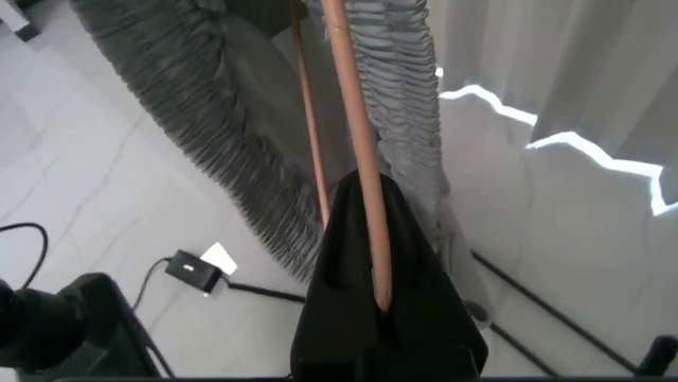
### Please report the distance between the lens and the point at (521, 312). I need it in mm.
The camera is 983 mm from the point at (521, 312).

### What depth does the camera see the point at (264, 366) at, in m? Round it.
Maybe 1.04 m.

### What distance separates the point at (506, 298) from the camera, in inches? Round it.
It's about 40 in away.

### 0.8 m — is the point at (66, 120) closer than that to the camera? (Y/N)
N

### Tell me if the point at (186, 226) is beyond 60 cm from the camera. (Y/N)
Y

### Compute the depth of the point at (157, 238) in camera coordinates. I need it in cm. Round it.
Maybe 136 cm.

